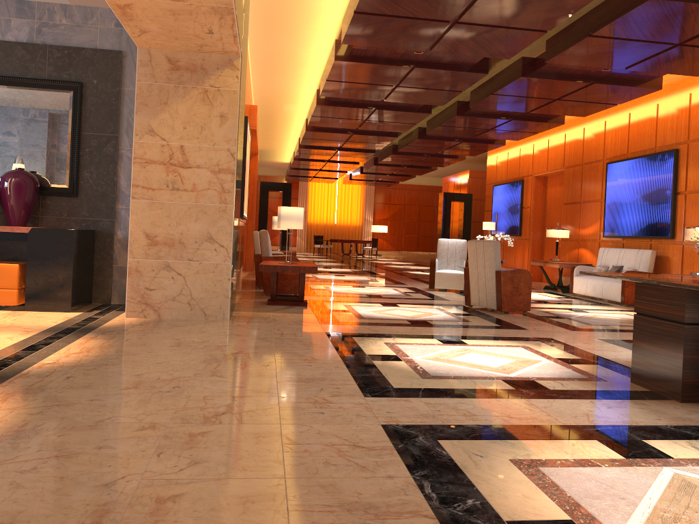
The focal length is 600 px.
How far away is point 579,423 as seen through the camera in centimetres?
322

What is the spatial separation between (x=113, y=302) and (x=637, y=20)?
6536 millimetres

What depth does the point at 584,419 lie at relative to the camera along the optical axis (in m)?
3.28

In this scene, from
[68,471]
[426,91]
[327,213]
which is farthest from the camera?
[327,213]

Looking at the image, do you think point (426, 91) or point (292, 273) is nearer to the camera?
point (292, 273)

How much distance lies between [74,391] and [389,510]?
2.09 m

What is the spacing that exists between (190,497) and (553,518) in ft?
4.14

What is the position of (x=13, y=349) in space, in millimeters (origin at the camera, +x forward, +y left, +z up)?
(4368, 2428, -808)

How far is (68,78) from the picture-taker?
7.00m

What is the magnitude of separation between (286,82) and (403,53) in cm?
559

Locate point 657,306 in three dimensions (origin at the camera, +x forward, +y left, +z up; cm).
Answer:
(401, -204, -45)

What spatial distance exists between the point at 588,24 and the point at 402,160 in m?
11.6

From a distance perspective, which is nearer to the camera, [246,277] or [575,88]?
[575,88]

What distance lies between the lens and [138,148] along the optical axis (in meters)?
6.11

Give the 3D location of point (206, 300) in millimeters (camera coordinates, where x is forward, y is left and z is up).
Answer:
(6222, 1471, -646)

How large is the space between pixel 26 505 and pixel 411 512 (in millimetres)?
1279

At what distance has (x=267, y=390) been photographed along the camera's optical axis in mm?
3579

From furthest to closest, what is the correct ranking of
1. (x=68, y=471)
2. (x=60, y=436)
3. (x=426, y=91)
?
(x=426, y=91)
(x=60, y=436)
(x=68, y=471)

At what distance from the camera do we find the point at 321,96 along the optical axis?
36.1 ft

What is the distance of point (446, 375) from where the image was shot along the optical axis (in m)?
4.20

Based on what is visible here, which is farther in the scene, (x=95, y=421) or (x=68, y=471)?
(x=95, y=421)

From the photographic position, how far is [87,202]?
705 cm

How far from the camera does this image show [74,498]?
81.1 inches
